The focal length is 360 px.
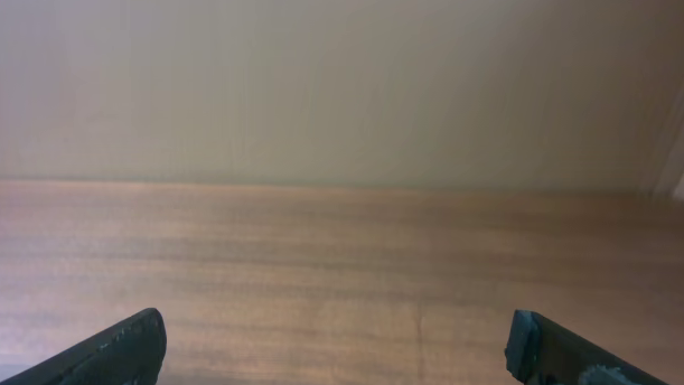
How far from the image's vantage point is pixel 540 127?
1.935 ft

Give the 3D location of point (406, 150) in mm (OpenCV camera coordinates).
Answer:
(111, -71, 619)

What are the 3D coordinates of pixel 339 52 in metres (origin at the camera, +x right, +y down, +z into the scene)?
(-0.003, -0.217, 0.562)

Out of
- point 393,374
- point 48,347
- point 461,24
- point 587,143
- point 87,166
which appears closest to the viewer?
point 393,374

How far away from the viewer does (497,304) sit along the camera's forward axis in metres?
0.37

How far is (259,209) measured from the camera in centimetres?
56.0

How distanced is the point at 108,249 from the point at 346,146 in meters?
0.38

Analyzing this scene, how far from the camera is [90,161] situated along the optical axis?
0.66m

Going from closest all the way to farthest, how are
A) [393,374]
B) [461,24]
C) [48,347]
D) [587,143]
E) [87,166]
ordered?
[393,374] < [48,347] < [461,24] < [587,143] < [87,166]

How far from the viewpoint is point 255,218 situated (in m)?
0.53

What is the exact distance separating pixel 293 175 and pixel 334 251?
23.1 cm

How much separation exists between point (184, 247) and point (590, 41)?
2.123ft

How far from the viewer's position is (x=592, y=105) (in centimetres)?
57.1

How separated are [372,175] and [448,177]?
0.436 feet

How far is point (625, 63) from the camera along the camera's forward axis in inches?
21.37

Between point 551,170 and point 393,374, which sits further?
point 551,170

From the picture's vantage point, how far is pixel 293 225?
517 millimetres

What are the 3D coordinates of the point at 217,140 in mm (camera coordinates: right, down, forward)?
(-216, -90, 630)

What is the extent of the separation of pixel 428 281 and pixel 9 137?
759 millimetres

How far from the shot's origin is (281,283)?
1.313ft

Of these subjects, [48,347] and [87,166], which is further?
[87,166]

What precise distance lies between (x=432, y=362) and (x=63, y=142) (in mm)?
709

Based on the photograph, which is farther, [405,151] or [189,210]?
[405,151]
